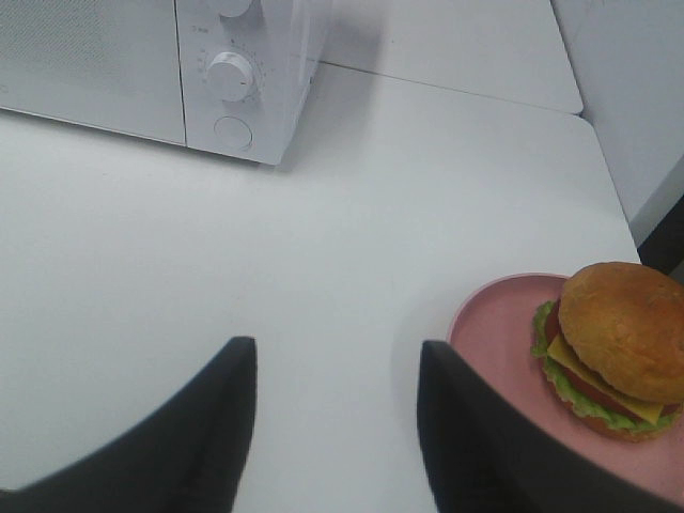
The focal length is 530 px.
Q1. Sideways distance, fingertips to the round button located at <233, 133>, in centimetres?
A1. left by 9.3 centimetres

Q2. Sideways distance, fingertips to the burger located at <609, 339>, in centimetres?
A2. right by 18.5 centimetres

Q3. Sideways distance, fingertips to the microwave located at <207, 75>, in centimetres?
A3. left by 10.2 centimetres

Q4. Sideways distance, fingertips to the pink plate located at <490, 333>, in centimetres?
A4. right by 12.3 centimetres

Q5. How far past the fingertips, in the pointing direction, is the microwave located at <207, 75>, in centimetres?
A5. about 35.7 centimetres

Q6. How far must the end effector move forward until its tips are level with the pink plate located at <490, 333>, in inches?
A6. about 10.5 inches

